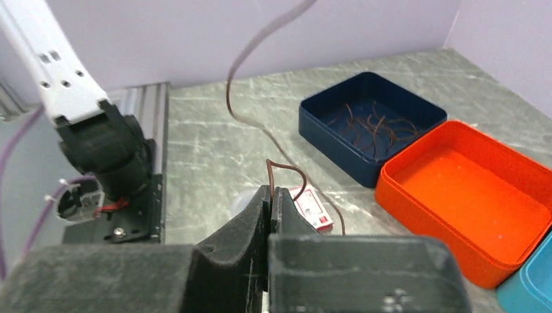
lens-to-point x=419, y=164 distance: 47.6 centimeters
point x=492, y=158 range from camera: 44.6 centimeters
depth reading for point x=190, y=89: 66.7 centimeters
